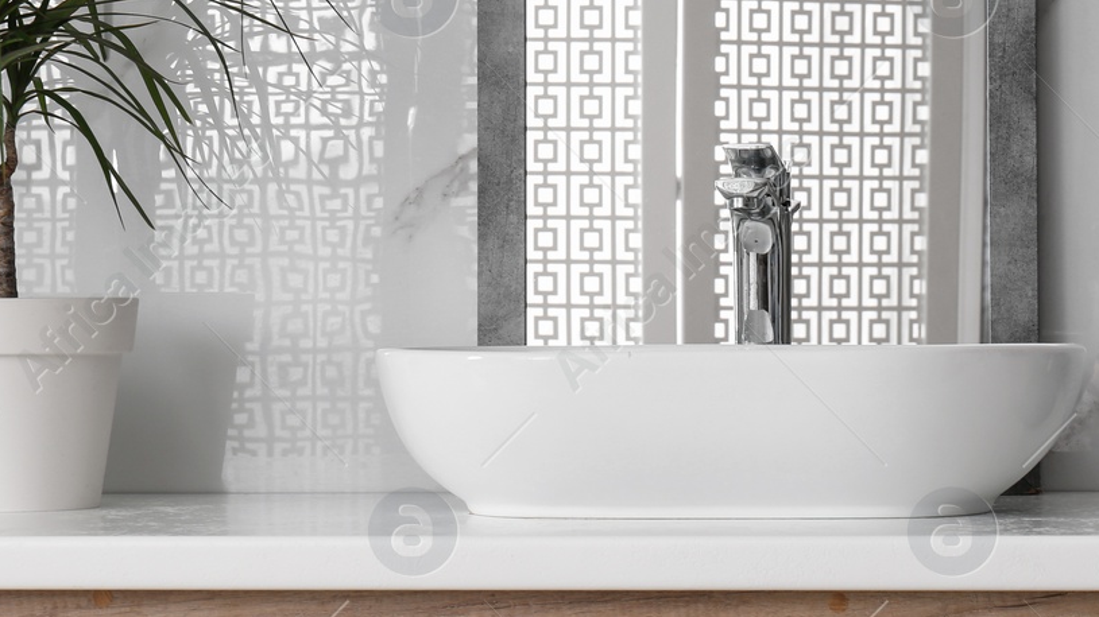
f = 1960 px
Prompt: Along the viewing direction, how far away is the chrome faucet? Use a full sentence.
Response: Looking through the camera, the chrome faucet is about 1.35 metres away.

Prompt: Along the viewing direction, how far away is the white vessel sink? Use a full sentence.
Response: Looking through the camera, the white vessel sink is about 1.15 metres away.

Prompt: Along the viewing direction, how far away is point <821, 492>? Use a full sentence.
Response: Looking through the camera, point <821, 492> is about 1.16 metres away.

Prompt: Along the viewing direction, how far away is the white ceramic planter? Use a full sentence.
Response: Looking through the camera, the white ceramic planter is about 1.29 metres away.

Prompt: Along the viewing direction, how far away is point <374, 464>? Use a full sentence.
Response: Looking through the camera, point <374, 464> is about 1.44 metres away.

